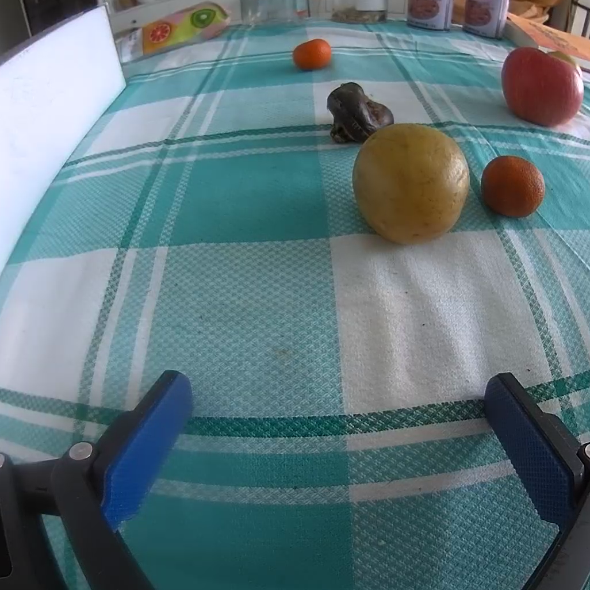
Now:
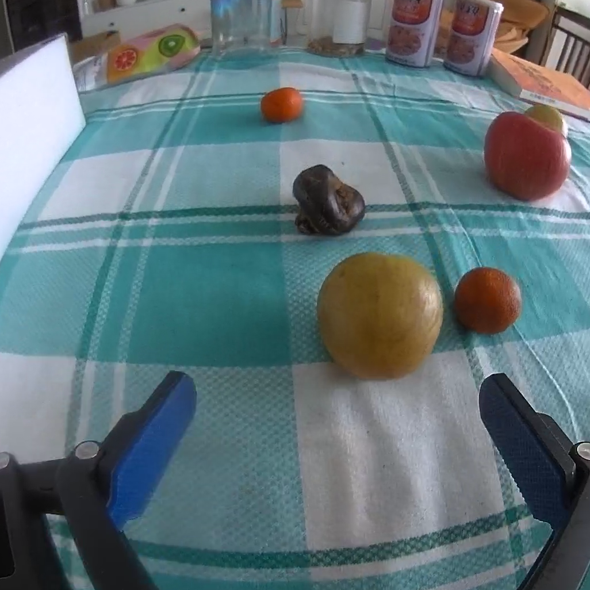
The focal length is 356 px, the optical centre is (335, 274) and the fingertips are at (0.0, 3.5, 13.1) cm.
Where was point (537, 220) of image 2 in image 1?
[557, 142]
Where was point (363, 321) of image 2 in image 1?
[396, 168]
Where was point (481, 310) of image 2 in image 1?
[507, 191]
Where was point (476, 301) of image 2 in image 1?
[502, 182]
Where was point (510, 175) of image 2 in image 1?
[527, 103]
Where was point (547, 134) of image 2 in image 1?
[558, 65]
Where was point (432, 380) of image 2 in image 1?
[466, 253]
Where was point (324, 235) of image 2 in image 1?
[358, 141]
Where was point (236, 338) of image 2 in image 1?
[276, 219]
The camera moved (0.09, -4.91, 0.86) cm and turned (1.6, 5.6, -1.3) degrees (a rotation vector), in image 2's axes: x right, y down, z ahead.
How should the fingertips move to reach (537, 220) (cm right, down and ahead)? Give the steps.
Match in image 1: (557, 142)
Lens distortion: too large to triangulate
Depth by eye ≈ 22.0 cm
Right of the camera ≈ 14.2 cm
Down from the camera ≈ -3.8 cm
Offset = (right, down, depth) − fingertips = (14.2, -3.8, 22.0) − (0.0, 3.5, 13.1) = (14.2, -7.3, 8.9) cm
Between the fingers? no
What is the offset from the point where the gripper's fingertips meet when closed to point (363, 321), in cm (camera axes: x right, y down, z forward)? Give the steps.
Match in image 1: (396, 168)
Lens distortion: small
Without the rotation = (396, 168) rotated by (-1.6, -5.6, 1.3) degrees = (363, 181)
Shift in y = 181 − 321 = -140 px
Pixels from centre = 181 − 274 = -93 px
Depth = (focal length × move down − pixels from centre × move ahead) ÷ shift = (356 × (-4.91) − (-93) × 0.86) ÷ (-140) = (-1747.96 − (-79.98)) ÷ (-140) = -1667.98 ÷ (-140) = 11.9 cm
Right of the camera = (x − centre x) × depth ÷ focal length = (363 − 335) × 11.9 ÷ 356 = 0.9 cm
Down from the camera = (y − centre y) × depth ÷ focal length = (321 − 274) × 11.9 ÷ 356 = 1.6 cm
Offset = (right, down, depth) − fingertips = (0.9, 1.6, 11.9) − (0.0, 3.5, 13.1) = (0.9, -1.9, -1.2) cm
Between the fingers? no
